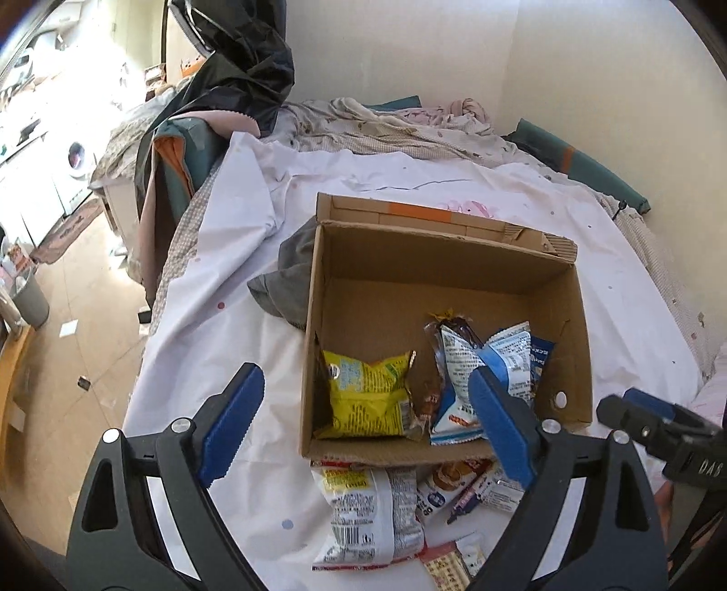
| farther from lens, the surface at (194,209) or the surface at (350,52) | The surface at (350,52) |
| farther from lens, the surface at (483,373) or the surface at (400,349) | The surface at (400,349) |
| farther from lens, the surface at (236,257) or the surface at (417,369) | The surface at (236,257) |
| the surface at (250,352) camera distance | 29.4 cm |
